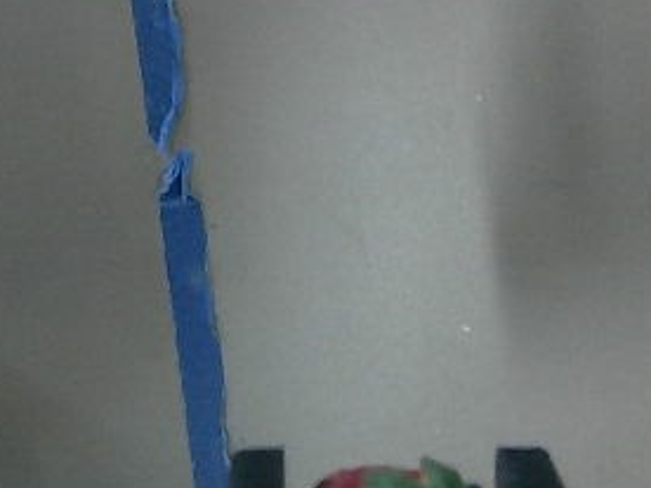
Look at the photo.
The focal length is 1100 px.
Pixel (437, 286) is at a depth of 9 in.
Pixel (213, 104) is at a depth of 9 in.
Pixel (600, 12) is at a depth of 8 in.
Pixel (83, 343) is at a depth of 10 in.
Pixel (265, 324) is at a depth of 9 in.
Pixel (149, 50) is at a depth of 9 in.
